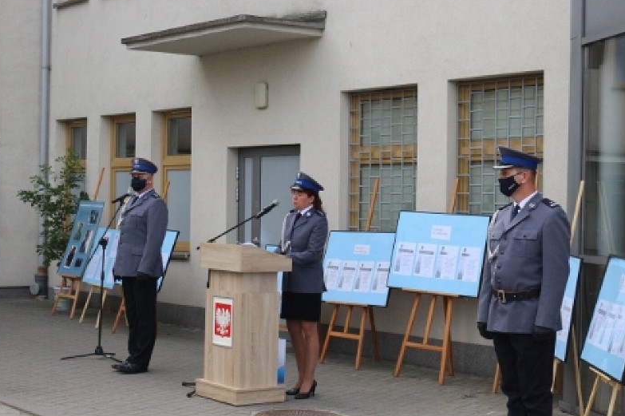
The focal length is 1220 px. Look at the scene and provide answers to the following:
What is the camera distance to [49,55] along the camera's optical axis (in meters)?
19.1

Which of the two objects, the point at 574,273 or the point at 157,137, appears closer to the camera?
the point at 574,273

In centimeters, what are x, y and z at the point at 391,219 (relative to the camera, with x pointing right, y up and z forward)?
(84, -13, 1290)

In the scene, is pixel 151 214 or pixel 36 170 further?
pixel 36 170

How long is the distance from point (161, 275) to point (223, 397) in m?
2.21

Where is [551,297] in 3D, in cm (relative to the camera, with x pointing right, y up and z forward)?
(142, -53, 722)

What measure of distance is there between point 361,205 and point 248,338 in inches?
148

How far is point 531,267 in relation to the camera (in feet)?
24.3

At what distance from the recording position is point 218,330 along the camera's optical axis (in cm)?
1000

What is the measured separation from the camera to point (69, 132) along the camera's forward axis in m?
19.2

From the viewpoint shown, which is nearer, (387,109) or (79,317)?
(387,109)

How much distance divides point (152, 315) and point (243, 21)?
3.38 meters

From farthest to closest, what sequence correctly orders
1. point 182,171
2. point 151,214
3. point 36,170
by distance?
point 36,170, point 182,171, point 151,214

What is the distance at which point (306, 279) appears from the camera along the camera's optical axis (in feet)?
33.0

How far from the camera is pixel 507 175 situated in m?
7.53

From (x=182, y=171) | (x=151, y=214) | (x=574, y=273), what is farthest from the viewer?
(x=182, y=171)

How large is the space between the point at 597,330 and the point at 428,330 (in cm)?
348

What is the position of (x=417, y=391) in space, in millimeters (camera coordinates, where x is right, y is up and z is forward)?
(926, -1614, 10716)

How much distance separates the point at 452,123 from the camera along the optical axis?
474 inches

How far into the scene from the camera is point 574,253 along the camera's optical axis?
9447 millimetres

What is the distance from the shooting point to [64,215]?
17.7 metres

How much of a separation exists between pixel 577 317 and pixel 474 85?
11.1ft

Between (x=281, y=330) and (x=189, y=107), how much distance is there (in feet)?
13.0
